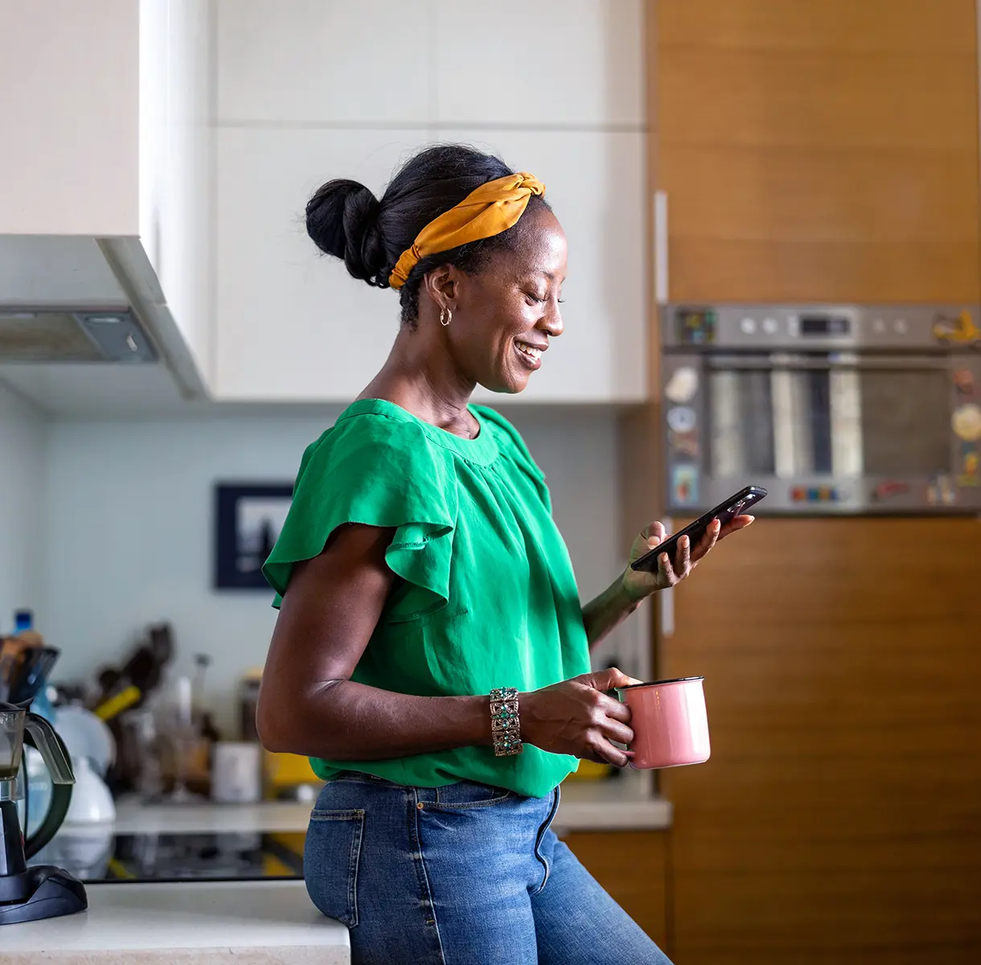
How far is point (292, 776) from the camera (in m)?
2.225
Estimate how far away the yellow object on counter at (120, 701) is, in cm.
224.4
